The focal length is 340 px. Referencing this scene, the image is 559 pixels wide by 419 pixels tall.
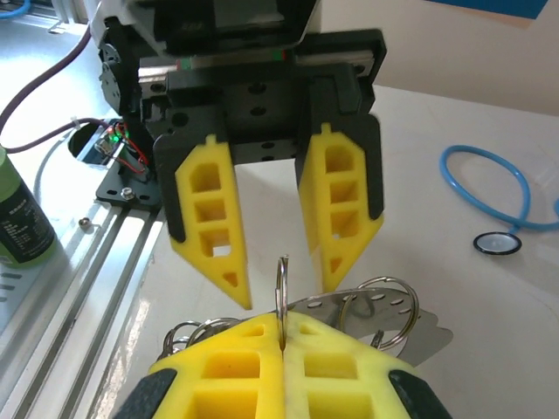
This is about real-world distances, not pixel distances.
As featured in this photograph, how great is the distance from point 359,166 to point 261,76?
0.05m

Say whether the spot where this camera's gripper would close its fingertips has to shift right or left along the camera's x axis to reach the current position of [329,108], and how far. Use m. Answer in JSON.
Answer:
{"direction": "right", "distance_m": 0.018}

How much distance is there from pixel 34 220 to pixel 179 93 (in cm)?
22.8

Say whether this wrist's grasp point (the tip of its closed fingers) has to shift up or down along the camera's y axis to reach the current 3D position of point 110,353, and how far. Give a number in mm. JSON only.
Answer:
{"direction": "down", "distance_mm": 80}

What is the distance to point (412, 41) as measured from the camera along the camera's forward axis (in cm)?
59.0

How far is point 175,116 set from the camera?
129 mm

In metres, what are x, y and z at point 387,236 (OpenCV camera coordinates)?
(0.122, 0.030, 0.382)

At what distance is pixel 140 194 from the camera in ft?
1.21

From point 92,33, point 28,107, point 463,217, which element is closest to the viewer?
point 92,33

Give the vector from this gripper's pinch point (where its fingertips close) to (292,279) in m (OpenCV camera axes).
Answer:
(0.013, 0.034, 0.238)

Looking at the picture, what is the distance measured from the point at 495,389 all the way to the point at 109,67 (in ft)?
1.44

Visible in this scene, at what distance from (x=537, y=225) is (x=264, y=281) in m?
0.34

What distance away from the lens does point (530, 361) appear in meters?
0.31

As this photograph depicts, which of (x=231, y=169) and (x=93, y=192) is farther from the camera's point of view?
(x=93, y=192)

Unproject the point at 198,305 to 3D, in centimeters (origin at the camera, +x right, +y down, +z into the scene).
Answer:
(-7.0, 8.5, 30.4)

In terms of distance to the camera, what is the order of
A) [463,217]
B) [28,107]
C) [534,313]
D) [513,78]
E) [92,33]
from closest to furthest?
[92,33], [534,313], [463,217], [28,107], [513,78]

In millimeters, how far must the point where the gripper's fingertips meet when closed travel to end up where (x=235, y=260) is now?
38

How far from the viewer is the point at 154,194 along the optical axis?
1.225 feet

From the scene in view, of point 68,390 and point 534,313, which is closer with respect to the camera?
point 68,390

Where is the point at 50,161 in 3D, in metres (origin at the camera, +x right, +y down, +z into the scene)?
(-0.262, -0.055, 0.391)

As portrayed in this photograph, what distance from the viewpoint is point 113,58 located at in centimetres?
31.0

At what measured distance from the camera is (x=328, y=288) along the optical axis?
0.422ft

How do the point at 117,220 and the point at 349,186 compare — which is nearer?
the point at 349,186

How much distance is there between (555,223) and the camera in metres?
0.42

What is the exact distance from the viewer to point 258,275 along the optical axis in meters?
0.33

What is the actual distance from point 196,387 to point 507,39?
0.73m

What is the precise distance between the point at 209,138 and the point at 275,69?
0.124ft
